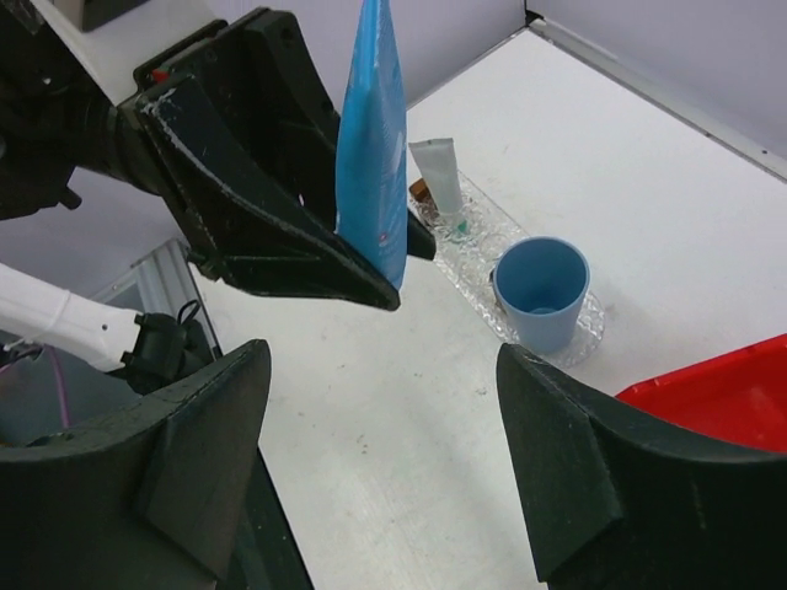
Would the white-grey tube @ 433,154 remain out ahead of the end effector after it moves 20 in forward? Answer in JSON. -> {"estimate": false}
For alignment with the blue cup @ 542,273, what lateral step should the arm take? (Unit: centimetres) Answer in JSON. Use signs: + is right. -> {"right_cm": 16.4}
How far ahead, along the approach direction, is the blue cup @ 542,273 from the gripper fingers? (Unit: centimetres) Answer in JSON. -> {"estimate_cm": 26.6}
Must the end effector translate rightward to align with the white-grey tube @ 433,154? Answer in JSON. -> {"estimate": true}
